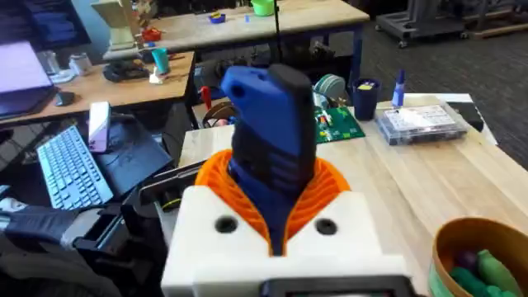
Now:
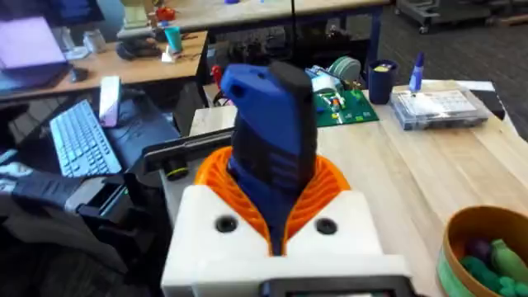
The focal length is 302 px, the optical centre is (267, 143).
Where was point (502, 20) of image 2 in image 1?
[476, 33]
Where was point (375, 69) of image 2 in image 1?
[359, 88]
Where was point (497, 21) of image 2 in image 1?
[472, 35]
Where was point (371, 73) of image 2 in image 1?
[356, 91]
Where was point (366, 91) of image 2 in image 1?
[352, 108]
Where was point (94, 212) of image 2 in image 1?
[91, 245]
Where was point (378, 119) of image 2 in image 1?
[364, 135]
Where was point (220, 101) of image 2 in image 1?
[210, 121]
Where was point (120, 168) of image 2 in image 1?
[111, 195]
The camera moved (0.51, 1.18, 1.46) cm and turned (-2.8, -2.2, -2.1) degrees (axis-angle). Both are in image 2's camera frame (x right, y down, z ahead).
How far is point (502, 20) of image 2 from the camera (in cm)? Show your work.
Match in image 1: (476, 33)
Lens distortion: small
Corrected for the turn = (476, 33) rotated by (2.8, 2.2, 2.1) degrees = (502, 21)
Disparity in y = 21 - 20 = 1 px, too small to triangulate
Depth ≈ 338.7 cm
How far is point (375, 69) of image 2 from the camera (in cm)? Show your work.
Match in image 1: (359, 88)
Lens distortion: small
Corrected for the turn = (359, 88) rotated by (2.8, 2.2, 2.1) degrees = (375, 76)
Disparity in y = 76 - 69 = 7 px, too small to triangulate
Depth ≈ 77.4 cm
